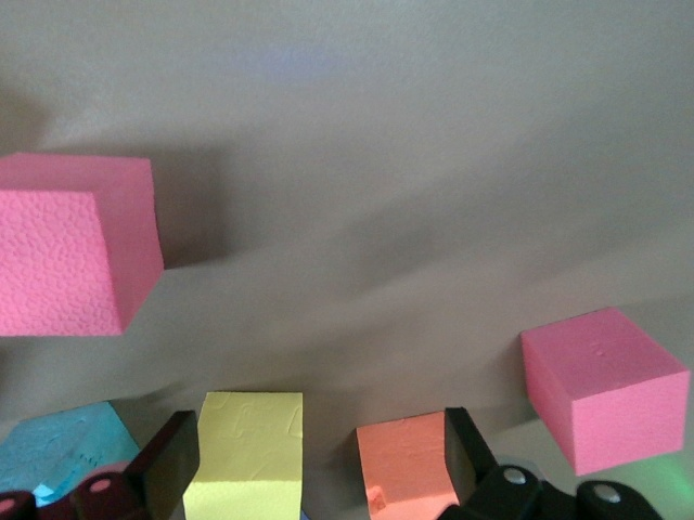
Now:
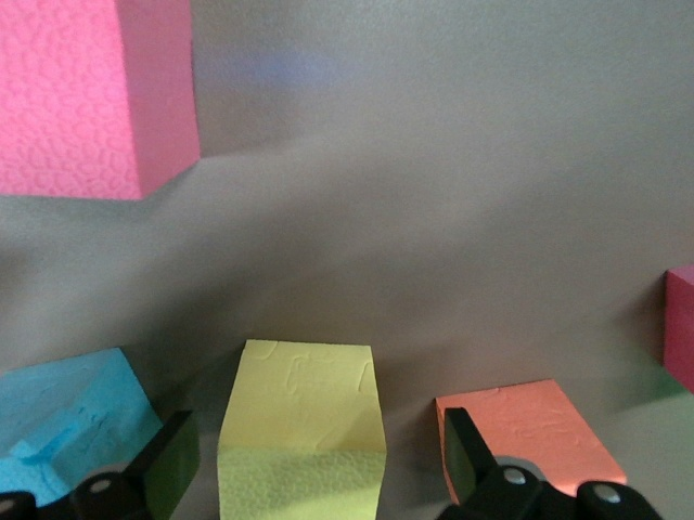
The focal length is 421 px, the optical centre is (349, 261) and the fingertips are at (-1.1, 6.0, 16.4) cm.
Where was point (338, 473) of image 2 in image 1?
[268, 498]
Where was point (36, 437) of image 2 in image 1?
[51, 480]
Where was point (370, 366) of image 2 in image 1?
[299, 411]
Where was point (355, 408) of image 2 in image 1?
[283, 447]
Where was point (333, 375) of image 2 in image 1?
[271, 420]
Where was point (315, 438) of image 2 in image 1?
[253, 471]
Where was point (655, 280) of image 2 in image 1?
[513, 339]
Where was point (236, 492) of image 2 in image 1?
[197, 513]
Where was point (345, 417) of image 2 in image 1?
[276, 454]
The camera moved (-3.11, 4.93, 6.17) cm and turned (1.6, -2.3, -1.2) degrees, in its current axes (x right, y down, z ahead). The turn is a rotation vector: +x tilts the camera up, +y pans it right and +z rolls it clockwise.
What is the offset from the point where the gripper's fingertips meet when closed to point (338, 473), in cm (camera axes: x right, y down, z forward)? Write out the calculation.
In image 1: (268, 498)
Lens distortion: small
With the camera's turn undone = (268, 498) rotated by (-1.6, 2.3, 1.2) degrees = (279, 510)
Shift in x = 279 − 338 = -59 px
Pixels from centre = 279 − 349 = -70 px
Depth = (focal length × move right − pixels from centre × move ahead) / shift = (421 × (-3.11) − (-70) × 6.17) / (-59) = (-1309.31 − (-431.9)) / (-59) = -877.41 / (-59) = 14.9 cm
Right of the camera = (x − centre x) × depth / focal length = (338 − 349) × 14.9 / 421 = -0.4 cm
Down from the camera = (y − centre y) × depth / focal length = (473 − 261) × 14.9 / 421 = 7.5 cm
From the fingertips = (right, down, depth) − fingertips = (-0.4, 7.5, 14.9) − (-1.1, 6.0, 16.4) = (0.7, 1.5, -1.5) cm
Between the fingers? maybe
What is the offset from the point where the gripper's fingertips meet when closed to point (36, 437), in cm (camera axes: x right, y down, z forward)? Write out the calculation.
In image 1: (51, 480)
Lens distortion: small
With the camera's turn undone = (51, 480) rotated by (-1.6, 2.3, 1.2) degrees = (67, 483)
Shift in y = 483 − 437 = 46 px
Pixels from centre = 483 − 261 = 222 px
Depth = (focal length × move down − pixels from centre × move ahead) / shift = (421 × 4.93 − 222 × 6.17) / 46 = (2075.53 − 1369.74) / 46 = 705.79 / 46 = 15.3 cm
Right of the camera ≈ -11.5 cm
Down from the camera ≈ 6.5 cm
From the fingertips = (right, down, depth) − fingertips = (-11.5, 6.5, 15.3) − (-1.1, 6.0, 16.4) = (-10.4, 0.5, -1.1) cm
Between the fingers? no
